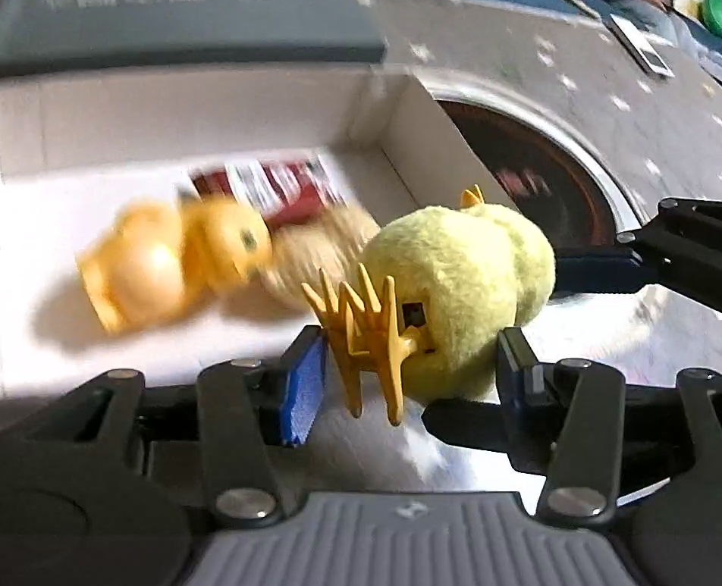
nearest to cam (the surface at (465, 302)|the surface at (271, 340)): The surface at (465, 302).
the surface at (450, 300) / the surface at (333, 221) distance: 0.151 m.
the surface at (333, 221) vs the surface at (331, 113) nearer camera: The surface at (333, 221).
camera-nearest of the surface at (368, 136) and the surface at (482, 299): The surface at (482, 299).
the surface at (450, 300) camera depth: 0.147 m.
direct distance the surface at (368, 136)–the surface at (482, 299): 0.263 m.
